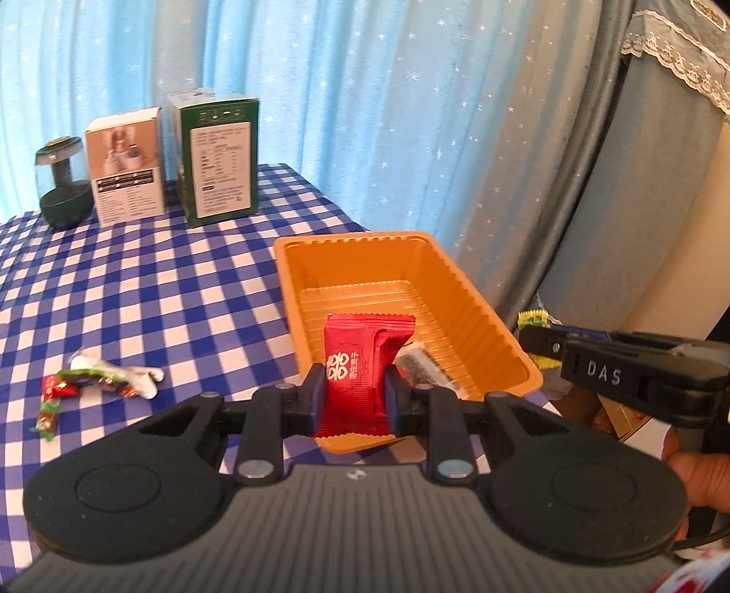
Estimate the true distance between the point at [512, 416] and the point at [546, 235]. Give it in centimeters. Format: JSON
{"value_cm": 124.2}
Compute the depth of the point at [291, 137] in camera coordinates. Give it in centimeters. Format: JSON
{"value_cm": 77.4}
I'd like the distance from the camera to the point at [188, 191]. Give it in centimeters. Format: JSON
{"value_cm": 46.9}
